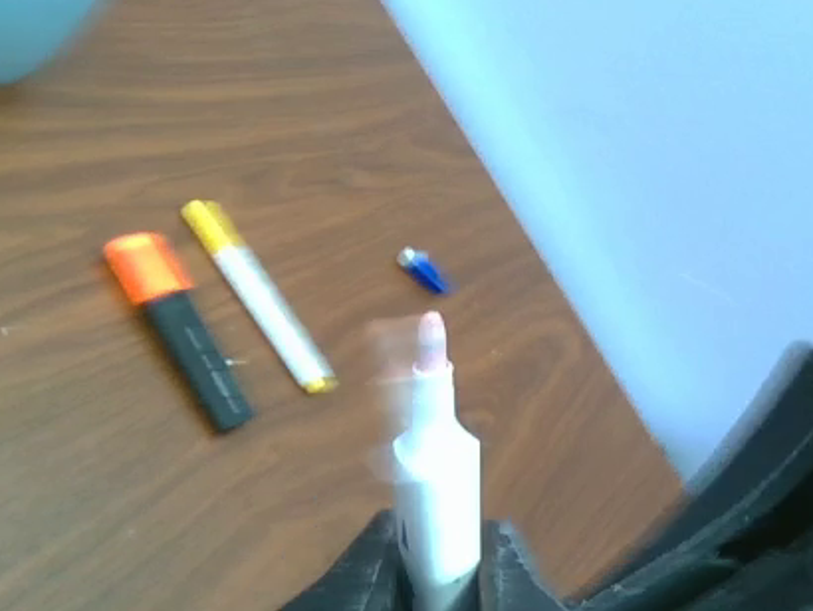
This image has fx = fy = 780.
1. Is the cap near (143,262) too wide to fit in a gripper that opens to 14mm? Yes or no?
Yes
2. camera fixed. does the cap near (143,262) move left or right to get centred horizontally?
Right
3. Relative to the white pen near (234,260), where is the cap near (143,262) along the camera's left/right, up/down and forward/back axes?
Left: 27mm / down: 11mm / back: 52mm
